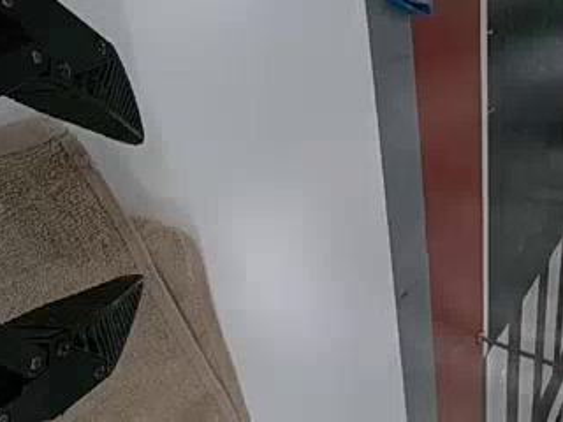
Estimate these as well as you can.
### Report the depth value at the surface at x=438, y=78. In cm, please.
Maybe 208.1 centimeters.

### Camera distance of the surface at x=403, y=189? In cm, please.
198.3 centimeters.

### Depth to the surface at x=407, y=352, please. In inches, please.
Maybe 89.5 inches.

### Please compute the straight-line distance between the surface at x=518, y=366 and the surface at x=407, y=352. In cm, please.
That's roughly 282.0 centimeters.

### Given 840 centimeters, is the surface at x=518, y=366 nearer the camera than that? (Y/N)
Y.

